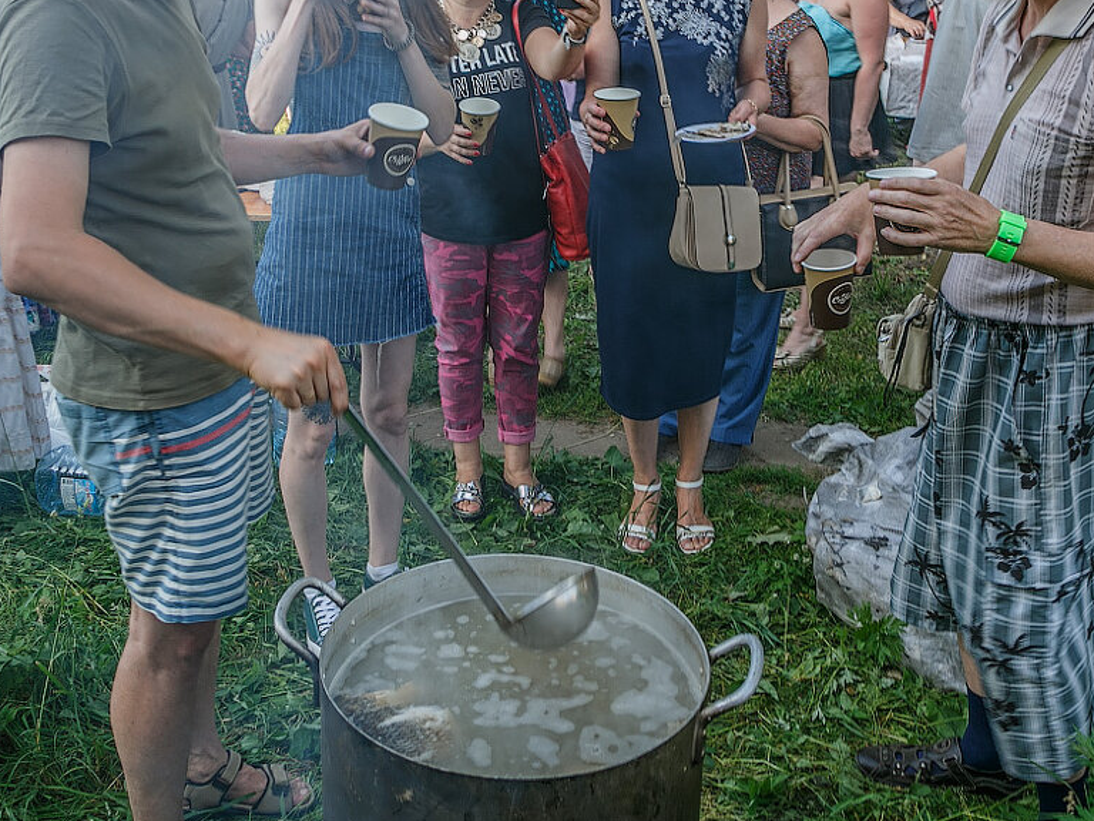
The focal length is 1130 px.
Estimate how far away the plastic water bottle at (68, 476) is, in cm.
402.3
